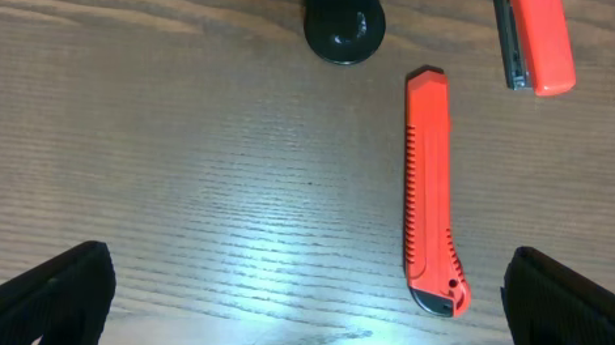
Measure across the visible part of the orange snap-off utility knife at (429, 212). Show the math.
Actual span ≈ 14.4 cm
Endpoints: (415, 76), (441, 314)
Apparent span = √((441 - 415)² + (314 - 76)²) = 239 px
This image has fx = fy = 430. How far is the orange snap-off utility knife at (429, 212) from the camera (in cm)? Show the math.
Distance from the camera = focal length × actual span / apparent span = 430 × 14.4 / 239 = 25.9 cm
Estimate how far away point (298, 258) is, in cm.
27.0
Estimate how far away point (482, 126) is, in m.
0.262
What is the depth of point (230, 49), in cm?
26.2
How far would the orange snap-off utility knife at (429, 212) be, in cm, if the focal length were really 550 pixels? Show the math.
Distance from the camera = focal length × actual span / apparent span = 550 × 14.4 / 239 = 33.1 cm
